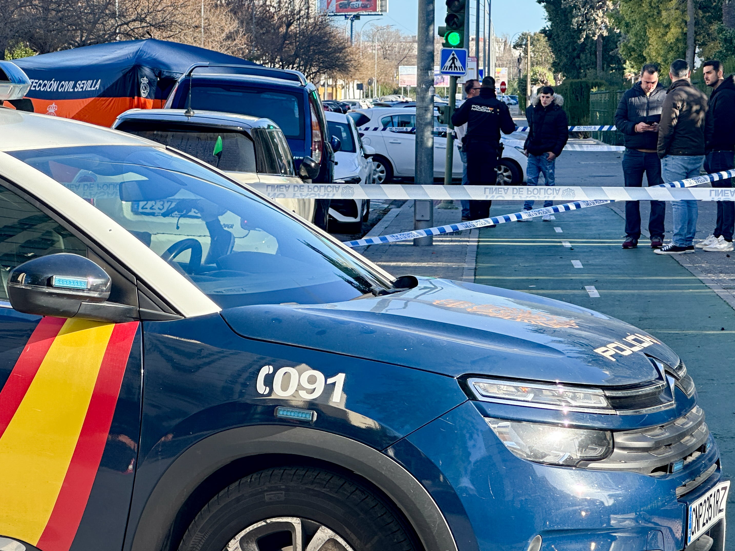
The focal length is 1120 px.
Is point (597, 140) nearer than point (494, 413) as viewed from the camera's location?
No

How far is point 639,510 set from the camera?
9.37ft

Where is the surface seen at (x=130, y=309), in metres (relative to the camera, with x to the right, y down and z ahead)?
(-0.64, 0.09, 3.06)

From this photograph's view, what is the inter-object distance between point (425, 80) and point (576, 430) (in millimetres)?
10912

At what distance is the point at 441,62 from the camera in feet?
60.8

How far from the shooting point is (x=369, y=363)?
2.90m

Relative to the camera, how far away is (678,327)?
8472 mm

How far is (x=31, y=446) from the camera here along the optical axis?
304 centimetres

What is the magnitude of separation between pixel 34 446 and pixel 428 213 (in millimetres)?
10806

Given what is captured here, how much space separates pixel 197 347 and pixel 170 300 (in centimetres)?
18

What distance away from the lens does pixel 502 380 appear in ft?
9.47

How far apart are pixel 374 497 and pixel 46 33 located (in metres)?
33.1

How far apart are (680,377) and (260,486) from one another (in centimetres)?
139

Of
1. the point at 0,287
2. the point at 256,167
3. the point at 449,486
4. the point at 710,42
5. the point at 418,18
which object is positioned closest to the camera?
the point at 449,486

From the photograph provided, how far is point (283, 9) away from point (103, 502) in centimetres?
6630

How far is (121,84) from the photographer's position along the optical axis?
20524 millimetres

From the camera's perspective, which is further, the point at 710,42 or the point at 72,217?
the point at 710,42

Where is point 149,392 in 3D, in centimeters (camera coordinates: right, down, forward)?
(-57, 31, 297)

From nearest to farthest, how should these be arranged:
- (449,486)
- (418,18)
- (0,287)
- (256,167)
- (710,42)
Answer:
(449,486), (0,287), (256,167), (418,18), (710,42)

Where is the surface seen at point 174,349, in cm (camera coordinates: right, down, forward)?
(-51, 20, 299)

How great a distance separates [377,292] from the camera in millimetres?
3776

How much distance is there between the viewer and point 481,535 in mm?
2759

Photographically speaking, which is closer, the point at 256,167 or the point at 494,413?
the point at 494,413
